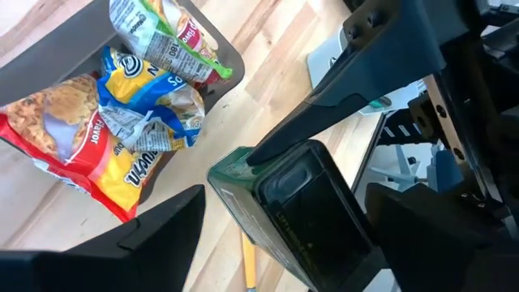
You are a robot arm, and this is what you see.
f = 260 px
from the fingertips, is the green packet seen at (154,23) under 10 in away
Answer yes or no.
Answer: Yes.
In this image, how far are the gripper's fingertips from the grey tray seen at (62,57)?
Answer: Around 0.236 m, I'd say.
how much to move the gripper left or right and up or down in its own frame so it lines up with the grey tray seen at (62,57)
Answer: The sideways and vertical offset from the gripper's axis to the grey tray seen at (62,57) is 0.183 m to the left and 0.053 m up.
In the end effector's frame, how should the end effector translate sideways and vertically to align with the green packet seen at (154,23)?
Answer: The gripper should go 0.094 m to the left and 0.077 m up.
